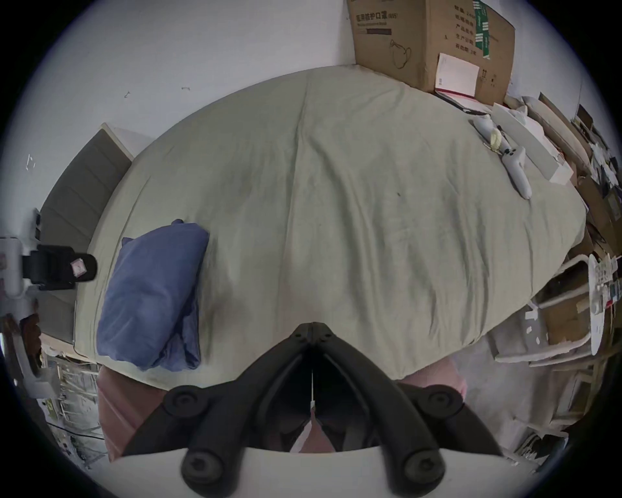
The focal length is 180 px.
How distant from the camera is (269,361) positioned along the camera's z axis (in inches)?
2.70

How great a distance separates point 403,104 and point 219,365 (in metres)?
0.584

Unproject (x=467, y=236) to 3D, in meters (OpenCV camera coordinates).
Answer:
(0.177, -0.014, 0.158)

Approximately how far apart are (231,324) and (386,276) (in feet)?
0.520

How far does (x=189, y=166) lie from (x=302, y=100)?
0.331 metres

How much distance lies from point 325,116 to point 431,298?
36.8 cm

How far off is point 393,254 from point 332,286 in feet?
0.219

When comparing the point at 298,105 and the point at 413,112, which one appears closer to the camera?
the point at 413,112

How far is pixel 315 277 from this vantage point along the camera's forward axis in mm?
171

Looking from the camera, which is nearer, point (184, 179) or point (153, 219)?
point (153, 219)

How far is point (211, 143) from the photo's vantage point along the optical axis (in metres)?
0.366

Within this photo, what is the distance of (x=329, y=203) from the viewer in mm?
207

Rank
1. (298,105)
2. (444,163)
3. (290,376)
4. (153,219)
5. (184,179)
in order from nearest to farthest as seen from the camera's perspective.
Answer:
(290,376) → (444,163) → (153,219) → (184,179) → (298,105)

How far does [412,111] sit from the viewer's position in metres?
0.294

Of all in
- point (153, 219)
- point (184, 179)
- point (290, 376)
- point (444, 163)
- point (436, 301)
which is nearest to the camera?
point (290, 376)

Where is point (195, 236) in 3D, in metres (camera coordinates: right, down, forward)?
(-0.144, -0.016, 0.201)

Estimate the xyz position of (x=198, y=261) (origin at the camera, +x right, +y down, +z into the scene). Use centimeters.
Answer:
(-13.8, 1.5, 19.8)

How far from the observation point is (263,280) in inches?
7.08

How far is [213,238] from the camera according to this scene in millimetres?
219

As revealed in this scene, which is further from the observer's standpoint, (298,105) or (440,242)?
(298,105)

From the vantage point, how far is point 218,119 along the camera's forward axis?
46.6cm

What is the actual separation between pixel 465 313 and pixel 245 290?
22.0 centimetres

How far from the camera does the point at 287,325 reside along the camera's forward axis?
0.156 metres
